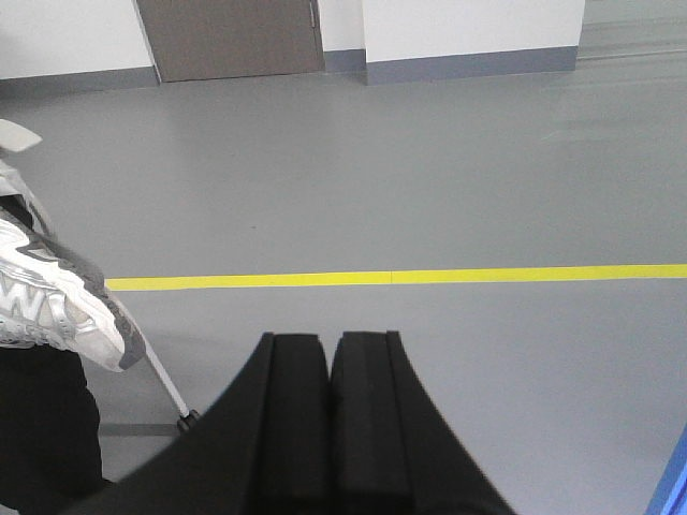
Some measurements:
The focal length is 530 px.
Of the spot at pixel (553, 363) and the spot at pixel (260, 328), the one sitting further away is the spot at pixel (260, 328).
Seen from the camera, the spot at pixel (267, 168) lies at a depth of 6.9 ft.
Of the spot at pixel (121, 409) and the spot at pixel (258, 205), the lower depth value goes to the spot at pixel (121, 409).
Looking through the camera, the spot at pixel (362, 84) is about 8.9 ft away.
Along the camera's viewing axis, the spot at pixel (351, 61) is 9.4 ft out.
